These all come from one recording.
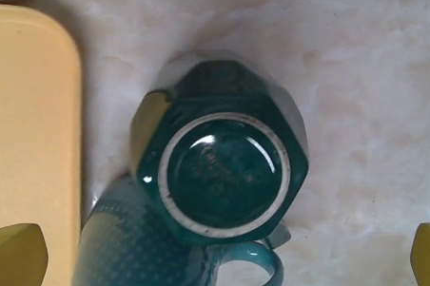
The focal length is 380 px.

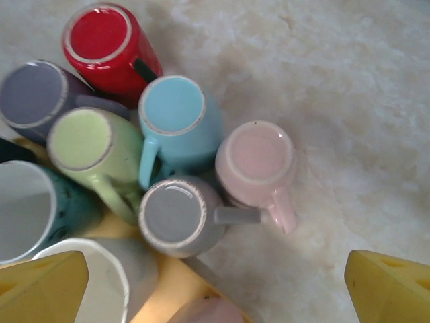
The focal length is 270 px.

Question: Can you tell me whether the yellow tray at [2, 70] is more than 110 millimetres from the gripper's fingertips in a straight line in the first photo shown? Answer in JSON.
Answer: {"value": true}

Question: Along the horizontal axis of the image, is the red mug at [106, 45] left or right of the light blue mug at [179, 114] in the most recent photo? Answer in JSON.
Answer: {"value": "left"}

